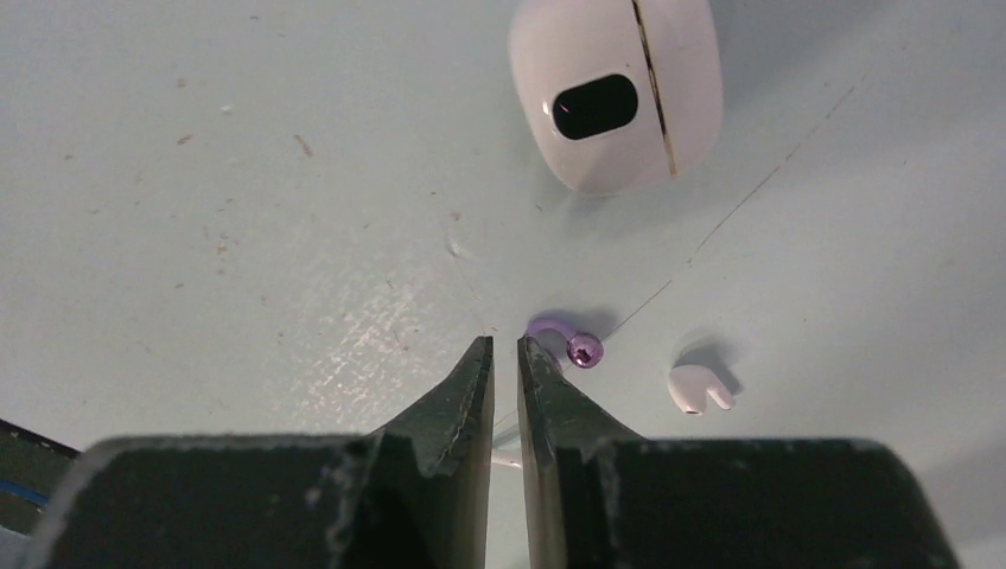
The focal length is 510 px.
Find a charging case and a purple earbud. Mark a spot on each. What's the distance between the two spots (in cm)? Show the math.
Charging case: pixel (612, 58), depth ~ 10.7 cm
Purple earbud: pixel (585, 350), depth ~ 18.4 cm
Difference across the image ~ 7.1 cm
Depth difference = 18.4 - 10.7 = 7.7 cm
Straight-line distance = sqrt(difference across the image**2 + depth difference**2) = sqrt(7.1**2 + 7.7**2) = 10.5 cm
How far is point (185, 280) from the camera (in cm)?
18.7
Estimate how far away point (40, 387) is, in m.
0.24
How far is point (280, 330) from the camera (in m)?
0.20
